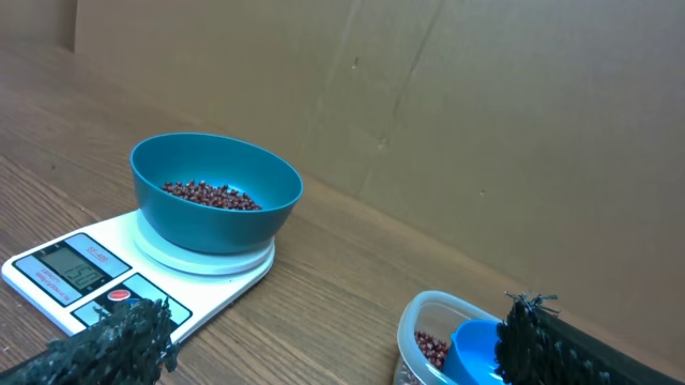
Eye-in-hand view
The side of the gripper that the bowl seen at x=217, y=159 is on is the left.
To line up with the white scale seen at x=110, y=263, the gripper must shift left.
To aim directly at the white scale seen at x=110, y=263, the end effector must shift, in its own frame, down.
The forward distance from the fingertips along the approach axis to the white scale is 17.4 cm.
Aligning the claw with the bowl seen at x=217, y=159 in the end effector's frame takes 15.2 cm to the left and 7.1 cm down.
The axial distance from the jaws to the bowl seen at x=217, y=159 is 33.0 cm.
